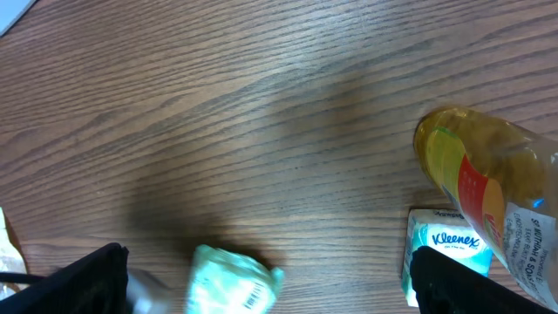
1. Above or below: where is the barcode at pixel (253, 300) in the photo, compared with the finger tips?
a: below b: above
a
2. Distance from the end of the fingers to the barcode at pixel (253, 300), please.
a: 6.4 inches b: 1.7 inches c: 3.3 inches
a
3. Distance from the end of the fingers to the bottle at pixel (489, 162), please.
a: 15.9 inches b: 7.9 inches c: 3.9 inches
c
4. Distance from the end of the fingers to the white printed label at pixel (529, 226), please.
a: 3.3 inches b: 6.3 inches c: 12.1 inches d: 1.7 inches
a
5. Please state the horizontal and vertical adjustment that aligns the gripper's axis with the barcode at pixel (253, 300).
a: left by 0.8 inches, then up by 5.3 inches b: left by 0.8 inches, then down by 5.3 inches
b
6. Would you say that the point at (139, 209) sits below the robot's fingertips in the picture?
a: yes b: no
b
